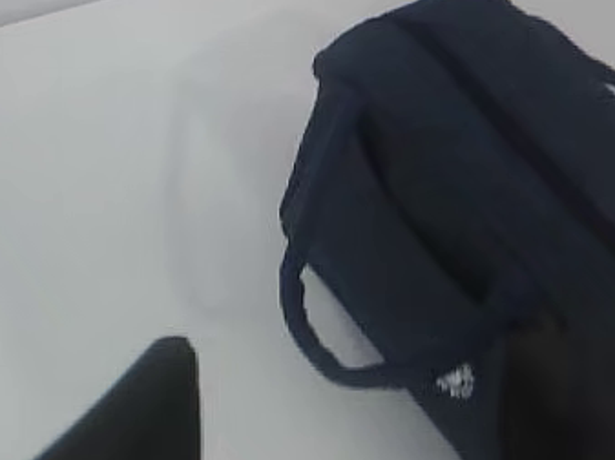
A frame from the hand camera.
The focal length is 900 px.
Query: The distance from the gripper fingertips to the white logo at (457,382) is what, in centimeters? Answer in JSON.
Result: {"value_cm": 30.5}
